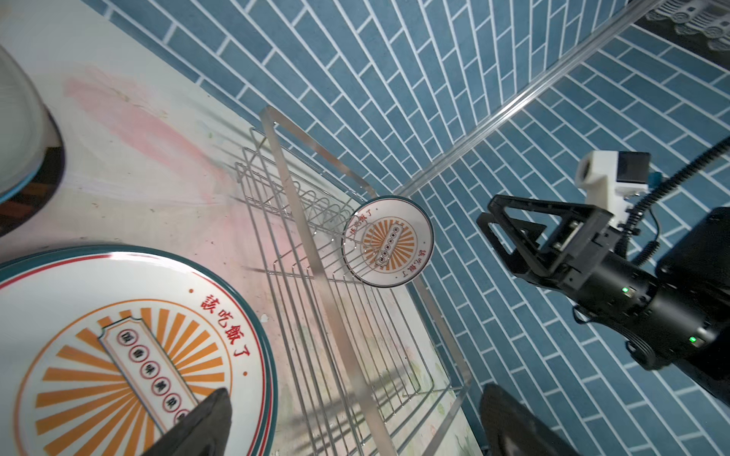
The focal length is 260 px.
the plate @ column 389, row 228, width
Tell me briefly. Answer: Something like 177 mm.
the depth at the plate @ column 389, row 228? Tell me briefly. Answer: The plate @ column 389, row 228 sits about 510 mm away.
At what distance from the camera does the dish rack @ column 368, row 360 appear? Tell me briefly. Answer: Around 418 mm.
